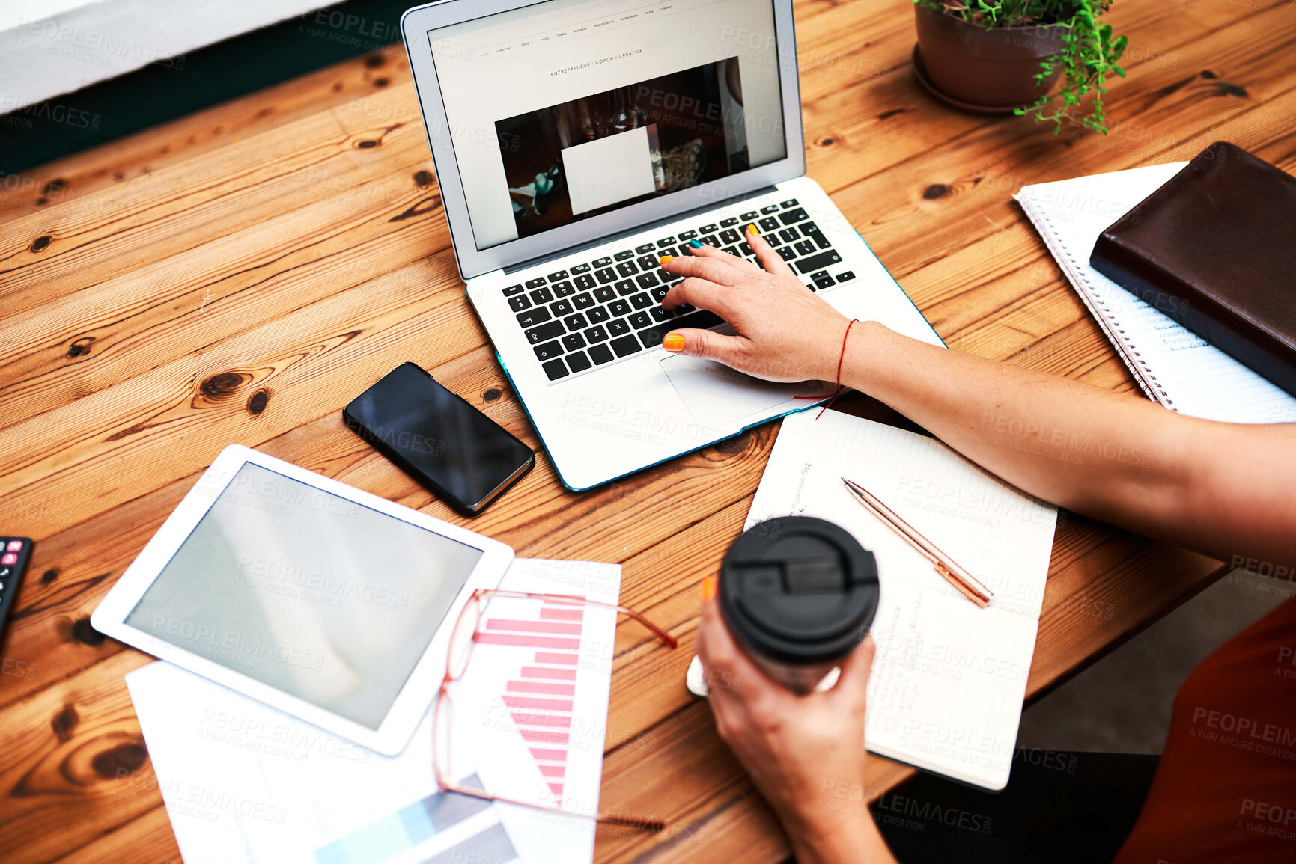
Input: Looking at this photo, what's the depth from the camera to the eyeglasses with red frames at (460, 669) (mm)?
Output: I'd estimate 672 millimetres.
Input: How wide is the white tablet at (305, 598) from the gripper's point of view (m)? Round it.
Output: Something like 0.17 metres.
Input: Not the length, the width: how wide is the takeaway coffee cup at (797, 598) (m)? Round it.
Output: Around 0.09 metres, I'd say.
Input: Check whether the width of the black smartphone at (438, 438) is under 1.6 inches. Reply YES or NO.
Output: NO
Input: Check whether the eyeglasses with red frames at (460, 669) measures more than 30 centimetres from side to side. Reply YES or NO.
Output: NO
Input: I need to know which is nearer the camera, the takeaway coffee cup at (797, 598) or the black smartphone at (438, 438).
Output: It's the takeaway coffee cup.
